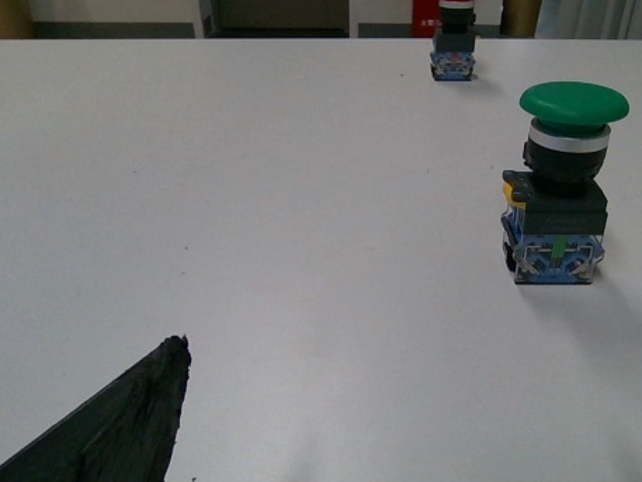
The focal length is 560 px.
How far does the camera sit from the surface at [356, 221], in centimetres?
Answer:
28.6
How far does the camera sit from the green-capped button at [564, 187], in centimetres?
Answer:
21.0
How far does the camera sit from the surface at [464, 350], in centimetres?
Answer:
20.5
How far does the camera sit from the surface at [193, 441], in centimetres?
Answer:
17.9
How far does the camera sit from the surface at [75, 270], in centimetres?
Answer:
26.0
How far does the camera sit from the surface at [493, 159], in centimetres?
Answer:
34.2
